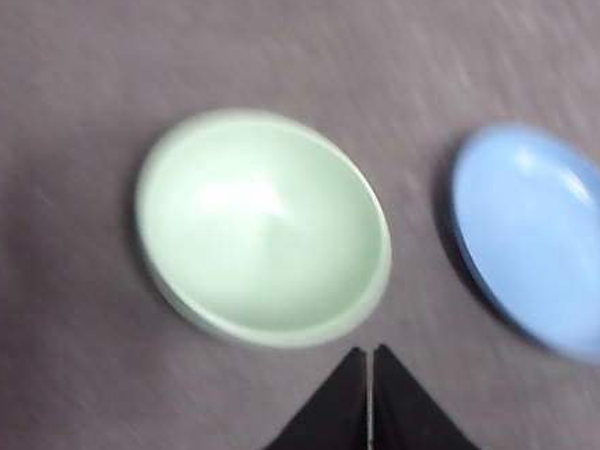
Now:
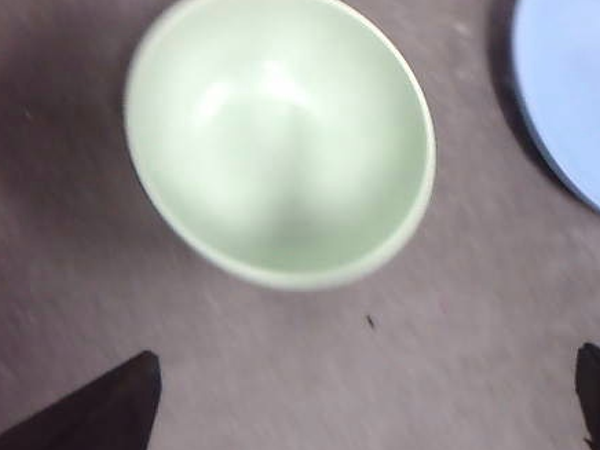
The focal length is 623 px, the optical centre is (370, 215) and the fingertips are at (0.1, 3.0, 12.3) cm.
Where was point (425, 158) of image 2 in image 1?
[377, 265]
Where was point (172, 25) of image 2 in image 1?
[189, 142]
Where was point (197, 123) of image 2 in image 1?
[193, 217]
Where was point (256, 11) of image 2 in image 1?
[256, 139]
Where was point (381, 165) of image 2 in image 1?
[342, 266]
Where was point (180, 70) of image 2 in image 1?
[188, 172]
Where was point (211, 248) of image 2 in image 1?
[200, 307]
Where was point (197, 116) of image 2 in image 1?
[194, 212]
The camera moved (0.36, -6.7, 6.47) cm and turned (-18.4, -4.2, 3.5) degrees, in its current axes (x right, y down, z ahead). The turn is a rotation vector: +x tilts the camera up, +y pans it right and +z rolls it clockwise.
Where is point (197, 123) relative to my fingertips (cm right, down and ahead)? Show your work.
In image 1: (193, 217)
Lens distortion: small
With the camera's turn undone = (193, 217) rotated by (18.4, 4.2, -3.5) degrees = (229, 22)
Disparity in y = 22 - 123 = -101 px
Pixels from centre = 22 - 215 = -193 px
Depth = (focal length * move down - pixels from centre * move ahead) / disparity = (623 * (-6.7) - (-193) * 6.47) / (-101) = (-4174.1 - (-1248.71)) / (-101) = -2925.39 / (-101) = 29.0 cm
Right of the camera = (x - centre x) * depth / focal length = (197 - 370) * 29.0 / 623 = -8.1 cm
Down from the camera = (y - centre y) * depth / focal length = (123 - 215) * 29.0 / 623 = -4.3 cm
From the fingertips = (right, down, depth) - fingertips = (-8.1, -4.3, 29.0) - (0.1, 3.0, 12.3) = (-8.2, -7.3, 16.7) cm
Between the fingers? no
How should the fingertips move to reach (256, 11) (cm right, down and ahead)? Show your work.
In image 1: (256, 139)
Lens distortion: small
With the camera's turn undone = (256, 139) rotated by (18.4, 4.2, -3.5) degrees = (283, -71)
Disparity in y = -71 - 11 = -82 px
Pixels from centre = -71 - 215 = -286 px
Depth = (focal length * move down - pixels from centre * move ahead) / disparity = (623 * (-6.7) - (-286) * 6.47) / (-82) = (-4174.1 - (-1850.42)) / (-82) = -2323.68 / (-82) = 28.3 cm
Right of the camera = (x - centre x) * depth / focal length = (256 - 370) * 28.3 / 623 = -5.2 cm
Down from the camera = (y - centre y) * depth / focal length = (11 - 215) * 28.3 / 623 = -9.3 cm
From the fingertips = (right, down, depth) - fingertips = (-5.2, -9.3, 28.3) - (0.1, 3.0, 12.3) = (-5.3, -12.3, 16.0) cm
Between the fingers? no
